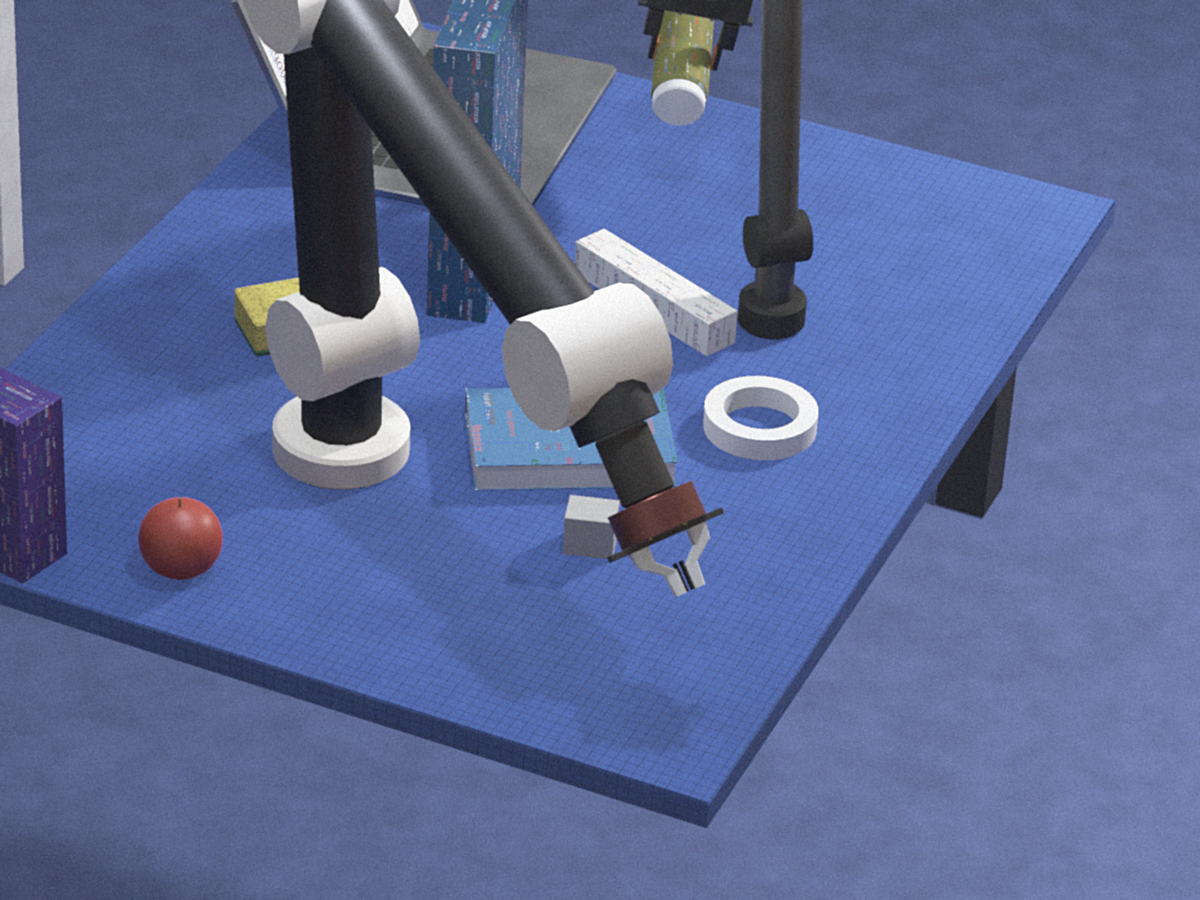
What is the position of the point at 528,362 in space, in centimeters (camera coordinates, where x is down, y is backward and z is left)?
(-7.6, -364.4, 6.2)

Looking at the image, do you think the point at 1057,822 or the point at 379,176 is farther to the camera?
the point at 1057,822

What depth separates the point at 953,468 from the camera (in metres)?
5.640

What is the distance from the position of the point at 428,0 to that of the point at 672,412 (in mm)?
2698

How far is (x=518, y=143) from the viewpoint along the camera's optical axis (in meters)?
4.385

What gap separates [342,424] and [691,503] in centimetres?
53.1

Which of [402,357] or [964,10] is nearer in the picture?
[402,357]

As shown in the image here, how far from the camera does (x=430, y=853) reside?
16.543 feet

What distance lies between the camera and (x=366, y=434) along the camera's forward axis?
4.069m

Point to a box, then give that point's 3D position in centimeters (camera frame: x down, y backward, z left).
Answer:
(664, 287), at (-16.7, -431.7, -6.6)

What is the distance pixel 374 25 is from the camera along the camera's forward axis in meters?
3.795

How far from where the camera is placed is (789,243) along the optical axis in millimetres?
4263

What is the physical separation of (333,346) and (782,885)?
130.4 cm

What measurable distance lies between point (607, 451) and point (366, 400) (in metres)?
0.462

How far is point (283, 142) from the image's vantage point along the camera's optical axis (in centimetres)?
460.0

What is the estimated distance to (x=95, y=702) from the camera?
17.231 feet

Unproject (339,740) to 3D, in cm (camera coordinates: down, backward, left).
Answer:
(36.0, -521.2, 32.3)

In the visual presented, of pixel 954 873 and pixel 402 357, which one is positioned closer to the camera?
pixel 402 357
